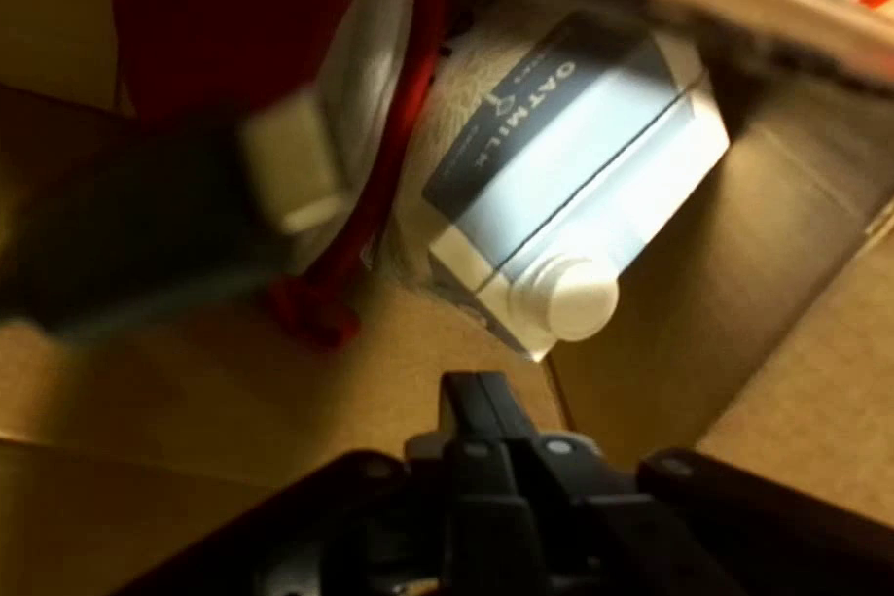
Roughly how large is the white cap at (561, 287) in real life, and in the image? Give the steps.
True size ≈ 2.7 cm
Opposite edges: (534, 270), (609, 318)
Size in pixels = √((609 − 534)² + (318 − 270)²) = 89 px
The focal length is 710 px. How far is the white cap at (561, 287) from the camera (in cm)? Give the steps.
Depth = focal length × true size / size in pixels = 710 × 2.7 / 89 = 21.5 cm
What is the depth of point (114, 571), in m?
0.18
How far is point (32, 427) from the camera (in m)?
0.22
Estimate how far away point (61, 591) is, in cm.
17.3
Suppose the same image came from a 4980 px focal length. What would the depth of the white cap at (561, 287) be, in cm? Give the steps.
Depth = focal length × true size / size in pixels = 4980 × 2.7 / 89 = 151.1 cm
